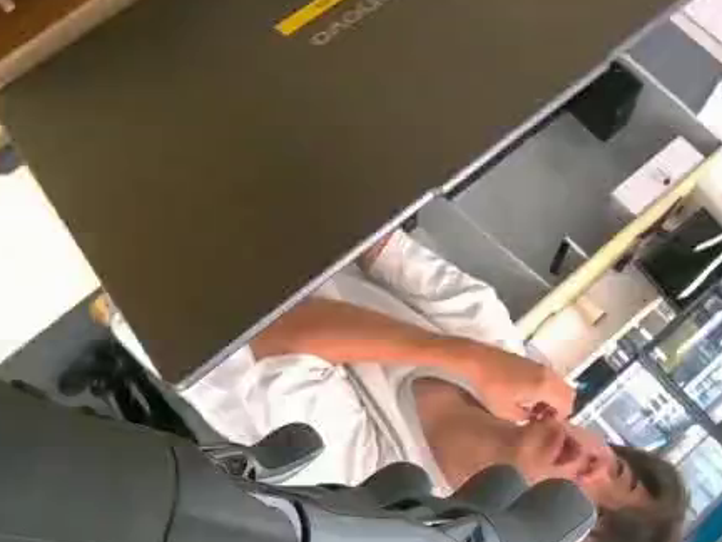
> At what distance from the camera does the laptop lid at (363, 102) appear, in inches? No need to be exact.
13
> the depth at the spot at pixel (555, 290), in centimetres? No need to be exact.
271
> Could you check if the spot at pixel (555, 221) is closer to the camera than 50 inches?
Nope.
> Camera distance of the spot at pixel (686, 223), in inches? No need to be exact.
120
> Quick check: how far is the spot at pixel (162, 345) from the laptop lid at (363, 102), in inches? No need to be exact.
5
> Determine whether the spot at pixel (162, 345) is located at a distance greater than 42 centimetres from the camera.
Nope.
